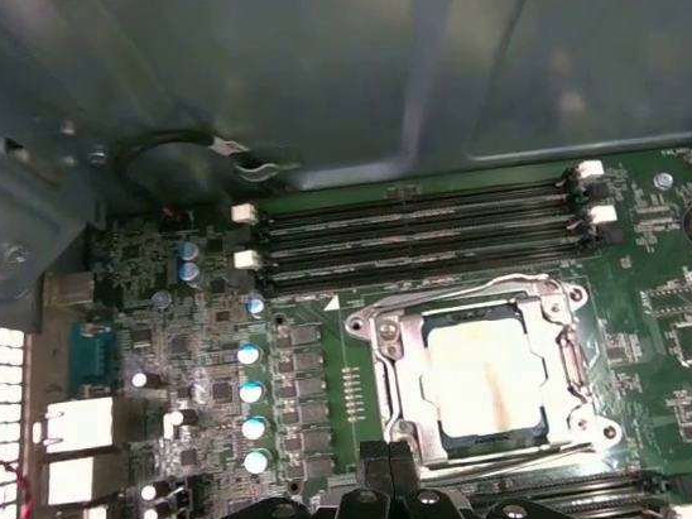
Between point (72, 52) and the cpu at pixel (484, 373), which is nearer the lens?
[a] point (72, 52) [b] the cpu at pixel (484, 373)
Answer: [a] point (72, 52)
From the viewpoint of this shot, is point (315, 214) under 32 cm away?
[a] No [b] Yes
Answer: [b] Yes
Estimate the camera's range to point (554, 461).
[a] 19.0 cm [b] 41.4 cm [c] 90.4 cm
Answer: [a] 19.0 cm
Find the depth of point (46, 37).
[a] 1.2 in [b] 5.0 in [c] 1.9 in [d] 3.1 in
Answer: [b] 5.0 in
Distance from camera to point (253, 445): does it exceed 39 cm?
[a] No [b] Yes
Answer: [a] No
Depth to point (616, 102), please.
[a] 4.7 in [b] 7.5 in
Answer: [b] 7.5 in
